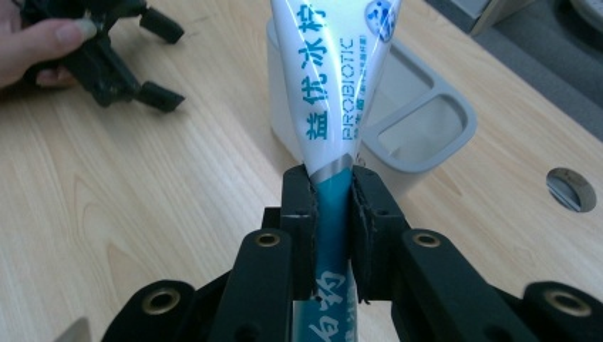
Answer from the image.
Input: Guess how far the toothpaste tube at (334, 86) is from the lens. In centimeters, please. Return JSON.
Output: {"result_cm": 8.7}
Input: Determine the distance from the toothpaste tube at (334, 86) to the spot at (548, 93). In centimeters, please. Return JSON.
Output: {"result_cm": 149.5}
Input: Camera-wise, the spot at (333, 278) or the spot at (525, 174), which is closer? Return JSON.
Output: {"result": "spot at (333, 278)"}
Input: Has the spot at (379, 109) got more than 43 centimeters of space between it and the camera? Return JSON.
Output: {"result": false}
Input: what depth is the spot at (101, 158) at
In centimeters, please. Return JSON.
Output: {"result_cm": 27.9}
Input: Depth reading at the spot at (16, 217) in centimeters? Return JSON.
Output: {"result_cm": 24.7}
